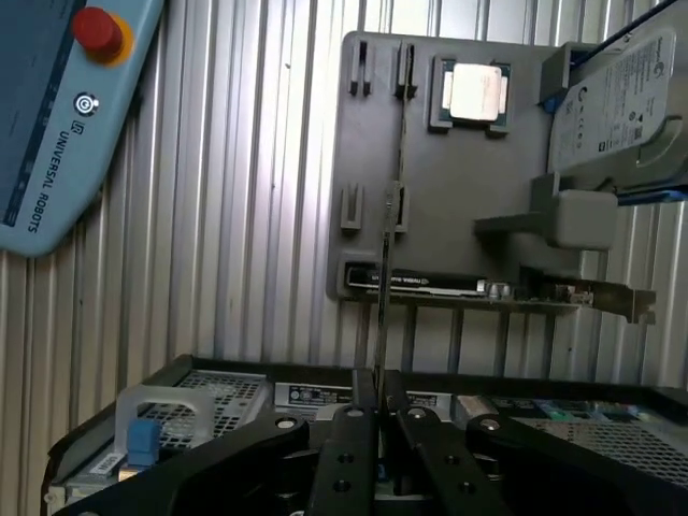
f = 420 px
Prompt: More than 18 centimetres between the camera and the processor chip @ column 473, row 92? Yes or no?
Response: Yes.

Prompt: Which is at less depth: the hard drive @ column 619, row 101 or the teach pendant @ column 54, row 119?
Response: The hard drive.

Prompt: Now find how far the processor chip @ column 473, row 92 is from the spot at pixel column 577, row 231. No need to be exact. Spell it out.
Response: Seventeen centimetres.

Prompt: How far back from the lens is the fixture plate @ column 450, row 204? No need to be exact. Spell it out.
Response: Thirty-four centimetres.

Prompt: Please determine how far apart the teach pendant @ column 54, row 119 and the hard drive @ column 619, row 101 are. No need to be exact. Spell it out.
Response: Thirty-nine centimetres.

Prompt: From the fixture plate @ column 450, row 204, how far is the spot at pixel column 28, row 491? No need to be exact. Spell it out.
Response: Forty-three centimetres.

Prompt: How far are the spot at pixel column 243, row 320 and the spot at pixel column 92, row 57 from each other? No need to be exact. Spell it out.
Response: Twenty-three centimetres.

